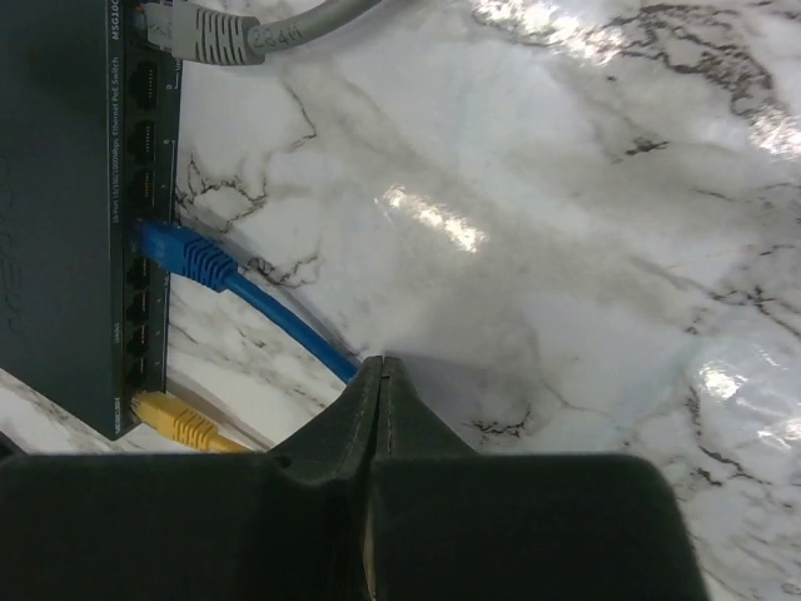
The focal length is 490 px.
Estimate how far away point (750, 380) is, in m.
0.11
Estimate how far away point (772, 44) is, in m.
0.09
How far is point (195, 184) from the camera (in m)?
0.16
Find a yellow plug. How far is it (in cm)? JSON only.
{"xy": [159, 410], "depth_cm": 18.9}
